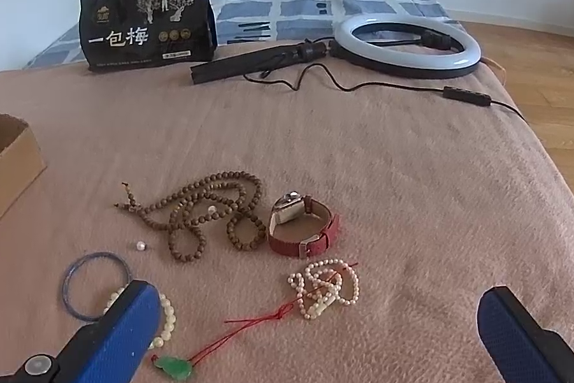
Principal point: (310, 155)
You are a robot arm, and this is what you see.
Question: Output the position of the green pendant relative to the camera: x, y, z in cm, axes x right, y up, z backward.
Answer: (-10.0, -14.3, -24.5)

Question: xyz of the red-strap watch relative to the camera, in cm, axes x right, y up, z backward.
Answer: (-2.0, -3.2, -34.8)

